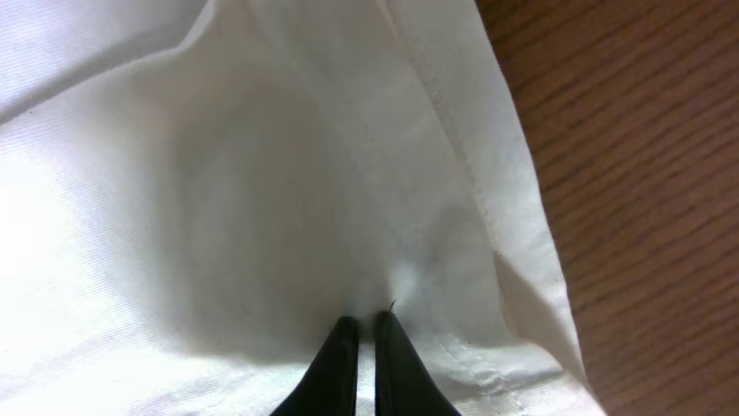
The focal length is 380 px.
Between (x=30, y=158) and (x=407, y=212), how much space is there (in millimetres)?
83

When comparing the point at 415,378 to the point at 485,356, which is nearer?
the point at 415,378

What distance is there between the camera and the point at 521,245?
0.296ft

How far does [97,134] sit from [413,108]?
68 mm

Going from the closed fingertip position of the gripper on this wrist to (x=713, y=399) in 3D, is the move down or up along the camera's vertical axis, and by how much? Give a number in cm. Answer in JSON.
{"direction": "down", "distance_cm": 1.9}

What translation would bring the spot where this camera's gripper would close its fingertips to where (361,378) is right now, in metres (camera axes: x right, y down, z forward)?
(-0.001, 0.010, 0.003)

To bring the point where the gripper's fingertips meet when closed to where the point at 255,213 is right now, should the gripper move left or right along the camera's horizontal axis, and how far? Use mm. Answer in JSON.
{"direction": "left", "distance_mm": 25}

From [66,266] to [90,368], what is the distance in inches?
1.12

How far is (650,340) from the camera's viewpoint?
0.099 meters

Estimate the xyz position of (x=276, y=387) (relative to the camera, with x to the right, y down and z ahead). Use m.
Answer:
(-0.024, 0.048, 0.098)

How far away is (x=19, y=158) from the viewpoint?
0.262ft

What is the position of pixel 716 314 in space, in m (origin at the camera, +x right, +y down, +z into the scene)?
(0.092, 0.028, 0.098)

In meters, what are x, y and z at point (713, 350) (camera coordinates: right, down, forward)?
(0.094, 0.039, 0.101)

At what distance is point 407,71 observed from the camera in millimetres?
79

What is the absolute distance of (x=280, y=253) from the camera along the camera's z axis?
0.290 feet

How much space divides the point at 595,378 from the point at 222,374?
100 millimetres

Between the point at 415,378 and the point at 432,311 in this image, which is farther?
the point at 432,311

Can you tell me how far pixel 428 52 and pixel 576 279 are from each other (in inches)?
2.60

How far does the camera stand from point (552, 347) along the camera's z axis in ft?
0.321

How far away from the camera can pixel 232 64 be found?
0.248 feet

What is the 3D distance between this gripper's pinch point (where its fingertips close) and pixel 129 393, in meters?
0.064

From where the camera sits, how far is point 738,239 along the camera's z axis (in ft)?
0.301

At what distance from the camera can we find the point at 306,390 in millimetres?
60

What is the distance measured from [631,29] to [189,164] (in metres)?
0.098
